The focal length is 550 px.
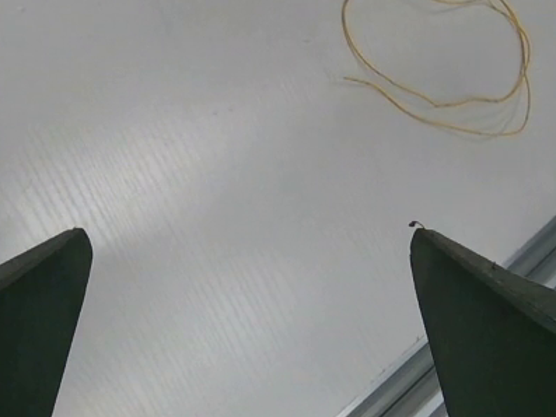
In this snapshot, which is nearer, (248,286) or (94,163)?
(94,163)

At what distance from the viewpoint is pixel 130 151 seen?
30.1cm

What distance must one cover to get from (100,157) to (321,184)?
0.143 m

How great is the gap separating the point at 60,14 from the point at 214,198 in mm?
132

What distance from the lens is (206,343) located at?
0.319 m

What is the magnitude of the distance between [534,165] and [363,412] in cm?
25.4

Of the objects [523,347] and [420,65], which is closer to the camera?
[523,347]

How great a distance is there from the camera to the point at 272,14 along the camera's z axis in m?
0.350

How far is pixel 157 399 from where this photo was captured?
304 millimetres

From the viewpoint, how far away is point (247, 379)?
0.331 metres

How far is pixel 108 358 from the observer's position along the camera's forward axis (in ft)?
0.958

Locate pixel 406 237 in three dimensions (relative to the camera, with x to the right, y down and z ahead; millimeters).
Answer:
(91, 20, 397)

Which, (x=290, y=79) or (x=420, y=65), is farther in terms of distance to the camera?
(x=420, y=65)

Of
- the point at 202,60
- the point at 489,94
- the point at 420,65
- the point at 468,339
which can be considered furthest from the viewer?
the point at 489,94

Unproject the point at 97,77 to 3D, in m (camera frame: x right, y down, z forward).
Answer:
(-0.099, -0.072, 0.293)

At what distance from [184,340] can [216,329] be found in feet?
0.067

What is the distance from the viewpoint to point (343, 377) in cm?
36.6

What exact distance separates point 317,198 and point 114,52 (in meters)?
0.154

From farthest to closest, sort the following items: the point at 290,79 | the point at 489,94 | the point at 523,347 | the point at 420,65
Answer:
the point at 489,94
the point at 420,65
the point at 290,79
the point at 523,347

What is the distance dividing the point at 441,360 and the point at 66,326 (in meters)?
0.090

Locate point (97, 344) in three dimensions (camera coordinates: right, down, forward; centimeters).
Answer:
(-9.5, 7.2, 28.9)

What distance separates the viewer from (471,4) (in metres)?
0.441

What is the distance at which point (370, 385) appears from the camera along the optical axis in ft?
1.236
